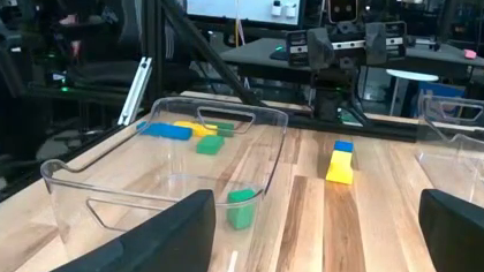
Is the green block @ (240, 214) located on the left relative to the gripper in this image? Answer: Yes.
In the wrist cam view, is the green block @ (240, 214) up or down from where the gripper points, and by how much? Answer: Down: 161mm.
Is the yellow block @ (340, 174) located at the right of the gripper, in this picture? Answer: Yes.
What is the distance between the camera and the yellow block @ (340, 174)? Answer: 547mm.
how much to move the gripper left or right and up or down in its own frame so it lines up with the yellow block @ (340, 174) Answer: Right: 65mm, then down: 183mm.
